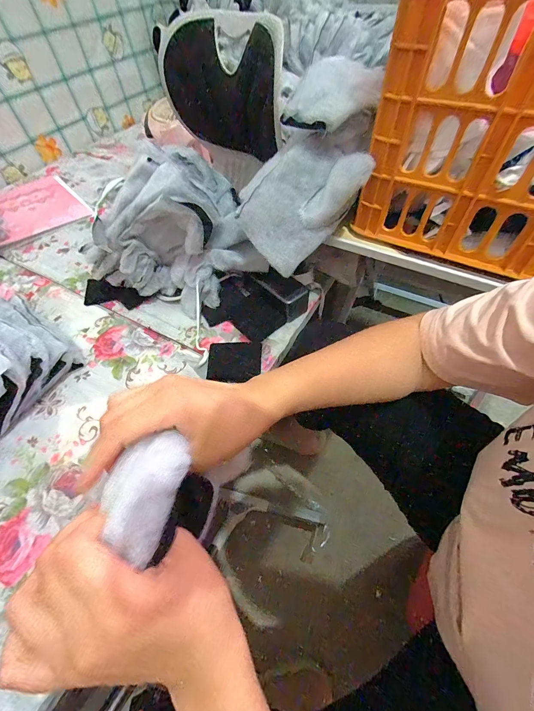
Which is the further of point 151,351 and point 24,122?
point 24,122

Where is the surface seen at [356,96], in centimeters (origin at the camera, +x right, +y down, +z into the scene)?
(10.5, -30.3, 34.9)

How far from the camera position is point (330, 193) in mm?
375

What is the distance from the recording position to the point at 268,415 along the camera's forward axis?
232mm

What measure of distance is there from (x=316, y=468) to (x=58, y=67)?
1.34m

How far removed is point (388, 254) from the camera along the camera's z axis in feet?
1.36

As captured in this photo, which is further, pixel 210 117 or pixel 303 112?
pixel 210 117

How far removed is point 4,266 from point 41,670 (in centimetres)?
74.7

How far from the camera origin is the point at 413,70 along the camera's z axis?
0.29 meters

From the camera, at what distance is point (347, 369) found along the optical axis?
276mm

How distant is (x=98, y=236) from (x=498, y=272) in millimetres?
548

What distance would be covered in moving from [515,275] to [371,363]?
241 millimetres

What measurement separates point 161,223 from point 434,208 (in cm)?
36.6

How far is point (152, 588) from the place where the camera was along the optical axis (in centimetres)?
15.0

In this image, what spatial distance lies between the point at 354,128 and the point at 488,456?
1.264ft

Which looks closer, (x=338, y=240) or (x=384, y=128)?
(x=384, y=128)

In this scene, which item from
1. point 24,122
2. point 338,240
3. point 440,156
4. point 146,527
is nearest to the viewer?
point 146,527

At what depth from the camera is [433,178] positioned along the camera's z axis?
34.4 centimetres

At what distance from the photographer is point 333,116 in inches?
13.53

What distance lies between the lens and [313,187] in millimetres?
392

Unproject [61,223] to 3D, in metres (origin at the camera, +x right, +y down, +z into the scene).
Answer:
(-0.495, -0.319, 0.720)

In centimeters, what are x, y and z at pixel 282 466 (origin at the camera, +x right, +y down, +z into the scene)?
(3.9, 27.9, 75.3)

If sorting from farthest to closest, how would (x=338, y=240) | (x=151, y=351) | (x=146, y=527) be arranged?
(x=151, y=351) > (x=338, y=240) > (x=146, y=527)
